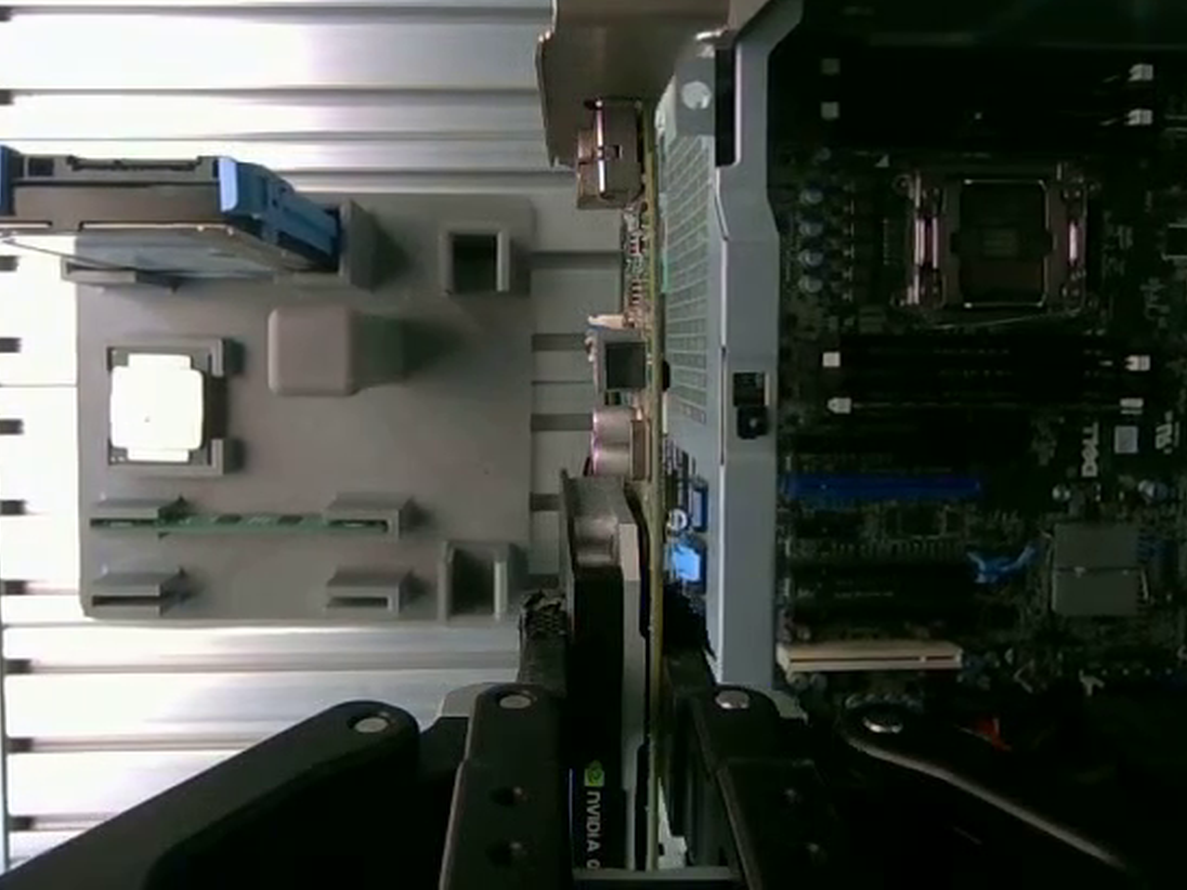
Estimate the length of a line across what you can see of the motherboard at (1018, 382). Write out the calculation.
Actual span ≈ 31.0 cm
Endpoints: (1018, 53), (1018, 694)
Span in pixels = 694 − 53 = 641 px
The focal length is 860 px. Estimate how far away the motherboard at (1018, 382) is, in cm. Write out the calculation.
Distance = focal length × actual span ÷ span in pixels = 860 × 31.0 ÷ 641 = 41.6 cm
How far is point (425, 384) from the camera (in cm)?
41.6
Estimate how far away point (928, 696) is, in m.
0.412
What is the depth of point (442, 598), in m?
0.383
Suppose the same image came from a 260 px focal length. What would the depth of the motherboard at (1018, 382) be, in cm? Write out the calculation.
Distance = focal length × actual span ÷ span in pixels = 260 × 31.0 ÷ 641 = 12.6 cm
